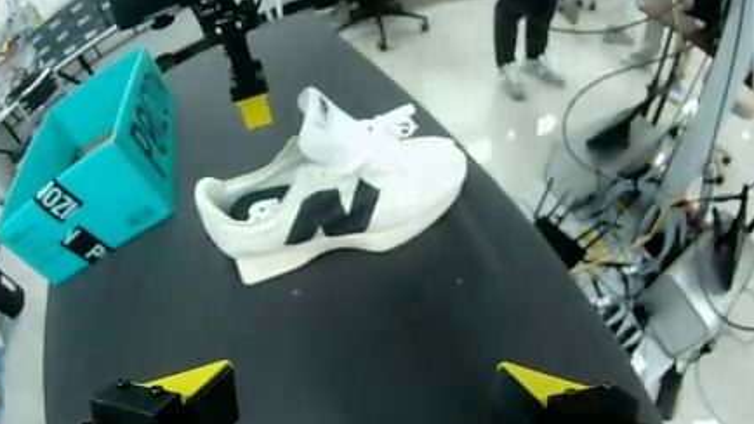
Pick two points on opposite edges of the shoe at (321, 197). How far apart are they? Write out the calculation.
True size: about 25.2 cm
Endpoints: (238, 270), (411, 120)
Apparent size = sqrt((411 - 238)^2 + (270 - 120)^2) = 229 px
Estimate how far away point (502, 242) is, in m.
0.376
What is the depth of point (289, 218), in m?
0.343
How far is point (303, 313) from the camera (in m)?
0.368
